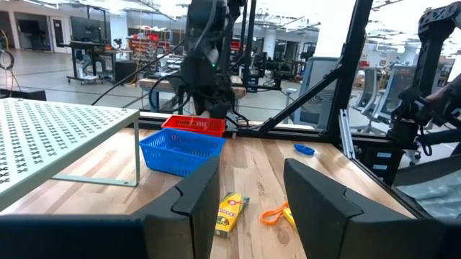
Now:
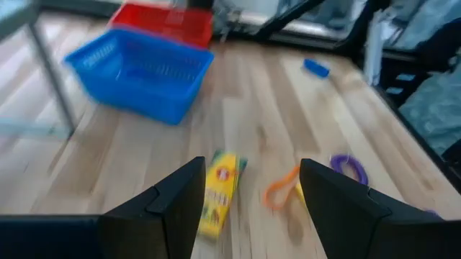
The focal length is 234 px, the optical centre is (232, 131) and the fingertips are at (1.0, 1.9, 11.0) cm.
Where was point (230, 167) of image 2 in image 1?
[237, 200]
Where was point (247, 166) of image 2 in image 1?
[250, 202]
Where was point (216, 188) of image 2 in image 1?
[227, 208]
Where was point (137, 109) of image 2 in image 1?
[176, 174]
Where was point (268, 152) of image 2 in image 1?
[265, 196]
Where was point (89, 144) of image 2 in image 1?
[147, 190]
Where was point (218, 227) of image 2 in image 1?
[229, 227]
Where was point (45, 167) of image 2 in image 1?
[122, 201]
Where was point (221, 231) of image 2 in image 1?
[231, 231]
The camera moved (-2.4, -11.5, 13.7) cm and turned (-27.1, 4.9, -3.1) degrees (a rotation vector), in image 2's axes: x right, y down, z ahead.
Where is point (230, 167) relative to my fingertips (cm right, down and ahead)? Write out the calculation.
Same point in image 1: (237, 200)
Lens distortion: small
Corrected for the turn = (237, 200) rotated by (27.1, -4.9, 3.1) degrees = (216, 87)
Disparity in y = 87 − 167 = -80 px
Pixels from centre = 87 − 131 = -44 px
Depth = (focal length × move down − pixels from centre × move ahead) / disparity = (234 × (-11.5) − (-44) × 13.7) / (-80) = (-2691 − (-602.8)) / (-80) = -2088.2 / (-80) = 26.1 cm
Right of the camera = (x − centre x) × depth / focal length = (230 − 232) × 26.1 / 234 = -0.2 cm
Down from the camera = (y − centre y) × depth / focal length = (167 − 131) × 26.1 / 234 = 4.0 cm
Offset = (right, down, depth) − fingertips = (-0.2, 4.0, 26.1) − (1.0, 1.9, 11.0) = (-1.2, 2.1, 15.1) cm
Is that point where the fingertips would close? no
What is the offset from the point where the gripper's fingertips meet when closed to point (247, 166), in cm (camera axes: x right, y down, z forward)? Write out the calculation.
Same point in image 1: (250, 202)
Lens distortion: small
Corrected for the turn = (250, 202) rotated by (27.1, -4.9, 3.1) degrees = (229, 89)
Disparity in y = 89 − 166 = -77 px
Pixels from centre = 89 − 131 = -42 px
Depth = (focal length × move down − pixels from centre × move ahead) / disparity = (234 × (-11.5) − (-42) × 13.7) / (-77) = (-2691 − (-575.4)) / (-77) = -2115.6 / (-77) = 27.5 cm
Right of the camera = (x − centre x) × depth / focal length = (247 − 232) × 27.5 / 234 = 1.8 cm
Down from the camera = (y − centre y) × depth / focal length = (166 − 131) × 27.5 / 234 = 4.1 cm
Offset = (right, down, depth) − fingertips = (1.8, 4.1, 27.5) − (1.0, 1.9, 11.0) = (0.8, 2.2, 16.5) cm
Is that point where the fingertips would close? no
